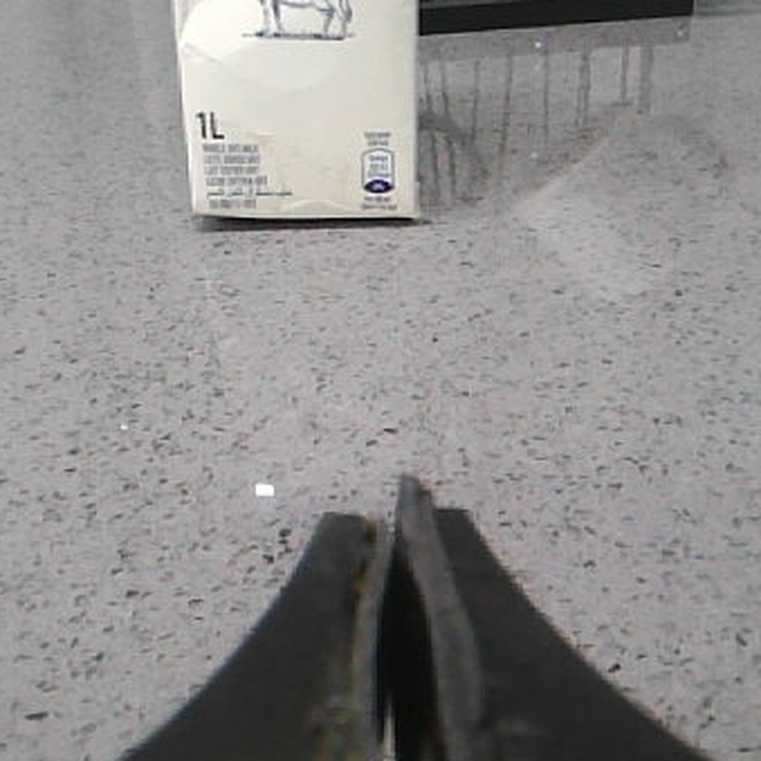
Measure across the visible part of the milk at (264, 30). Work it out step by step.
Physical size: about 7.2 cm
Edge pixels: (173, 30), (416, 30)
Apparent size = 416 - 173 = 243 px
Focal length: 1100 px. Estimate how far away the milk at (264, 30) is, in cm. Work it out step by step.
Distance = focal length * physical size / apparent size = 1100 * 7.2 / 243 = 32.6 cm
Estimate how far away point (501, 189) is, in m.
0.385
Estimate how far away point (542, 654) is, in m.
0.086
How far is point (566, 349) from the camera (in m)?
0.284
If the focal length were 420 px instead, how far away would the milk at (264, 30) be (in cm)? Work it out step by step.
Distance = focal length * physical size / apparent size = 420 * 7.2 / 243 = 12.4 cm
